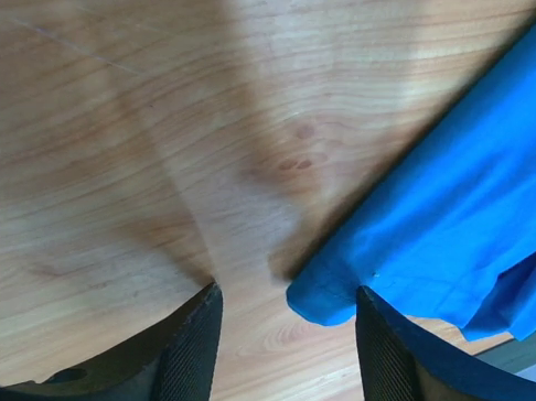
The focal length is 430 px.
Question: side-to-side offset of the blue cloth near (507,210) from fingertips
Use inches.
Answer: right by 3.3 in

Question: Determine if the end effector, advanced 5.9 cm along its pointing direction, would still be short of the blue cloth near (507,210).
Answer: no

